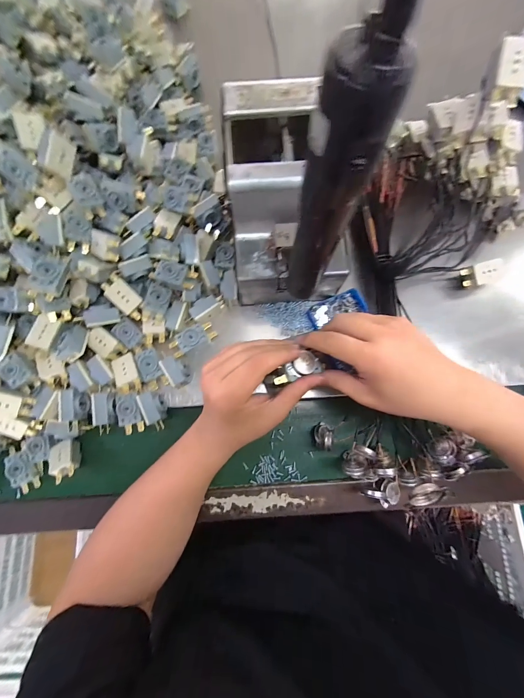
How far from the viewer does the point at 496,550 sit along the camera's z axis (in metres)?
0.818

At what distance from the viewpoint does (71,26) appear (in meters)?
0.383

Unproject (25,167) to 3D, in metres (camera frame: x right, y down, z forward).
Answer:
(-0.259, -0.199, 0.297)

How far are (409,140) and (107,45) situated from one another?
1.354ft

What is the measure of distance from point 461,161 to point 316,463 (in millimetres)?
402

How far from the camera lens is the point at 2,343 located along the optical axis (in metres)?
0.308

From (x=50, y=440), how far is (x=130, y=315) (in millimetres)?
185

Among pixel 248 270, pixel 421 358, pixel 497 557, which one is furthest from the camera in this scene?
pixel 497 557

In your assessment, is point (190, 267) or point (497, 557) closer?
point (190, 267)

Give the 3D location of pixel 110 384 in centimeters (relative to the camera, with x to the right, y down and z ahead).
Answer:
(-18.0, 4.2, 32.3)

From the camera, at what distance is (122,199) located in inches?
13.13

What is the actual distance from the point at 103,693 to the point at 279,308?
0.385m

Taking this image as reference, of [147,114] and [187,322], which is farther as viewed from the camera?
[147,114]

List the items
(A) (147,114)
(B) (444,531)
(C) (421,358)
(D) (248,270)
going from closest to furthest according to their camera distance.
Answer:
1. (C) (421,358)
2. (D) (248,270)
3. (A) (147,114)
4. (B) (444,531)

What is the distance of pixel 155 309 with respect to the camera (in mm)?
323

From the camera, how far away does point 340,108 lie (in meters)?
0.115

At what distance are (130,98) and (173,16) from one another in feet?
0.788

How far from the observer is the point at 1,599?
2.898ft

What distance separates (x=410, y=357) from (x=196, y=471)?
232 millimetres

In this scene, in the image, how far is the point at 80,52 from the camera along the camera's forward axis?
14.77 inches

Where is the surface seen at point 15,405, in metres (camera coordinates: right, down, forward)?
(-0.279, 0.064, 0.308)

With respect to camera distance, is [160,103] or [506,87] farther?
[160,103]

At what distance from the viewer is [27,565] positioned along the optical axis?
3.193 ft
